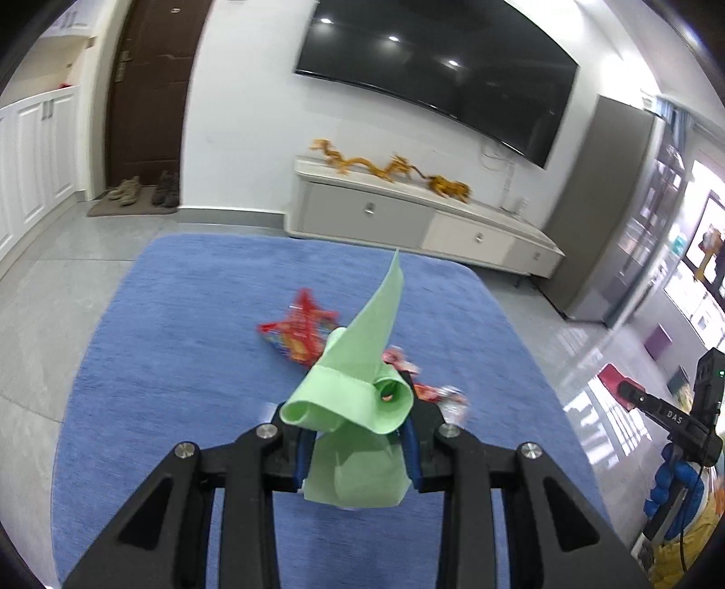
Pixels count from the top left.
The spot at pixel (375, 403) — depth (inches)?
4 in
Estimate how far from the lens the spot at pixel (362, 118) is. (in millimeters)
1120 mm
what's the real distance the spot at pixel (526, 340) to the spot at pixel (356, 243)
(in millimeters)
1023 mm
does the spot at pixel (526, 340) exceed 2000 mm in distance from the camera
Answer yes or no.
no
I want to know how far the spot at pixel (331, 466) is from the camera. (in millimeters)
103 mm
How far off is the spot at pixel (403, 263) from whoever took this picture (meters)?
0.46 m
